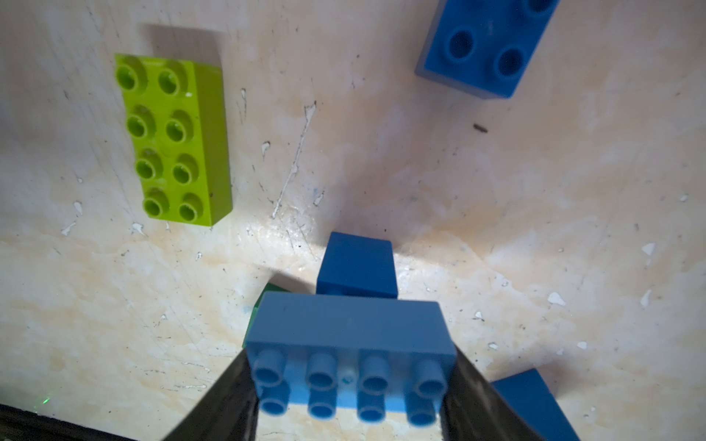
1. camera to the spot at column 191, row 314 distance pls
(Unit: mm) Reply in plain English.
From the viewpoint of this photo, the spot at column 191, row 314 is 162 mm away.
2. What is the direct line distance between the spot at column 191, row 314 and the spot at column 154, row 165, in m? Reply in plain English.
The spot at column 191, row 314 and the spot at column 154, row 165 are 0.103 m apart.
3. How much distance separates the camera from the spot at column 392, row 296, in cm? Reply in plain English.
The camera sees the spot at column 392, row 296 at a depth of 9.5 cm.
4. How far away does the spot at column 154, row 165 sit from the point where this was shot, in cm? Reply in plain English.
From the viewpoint of this photo, the spot at column 154, row 165 is 10.2 cm away.
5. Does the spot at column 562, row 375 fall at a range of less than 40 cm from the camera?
yes
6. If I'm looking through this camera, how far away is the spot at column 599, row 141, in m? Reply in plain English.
From the viewpoint of this photo, the spot at column 599, row 141 is 0.102 m away.
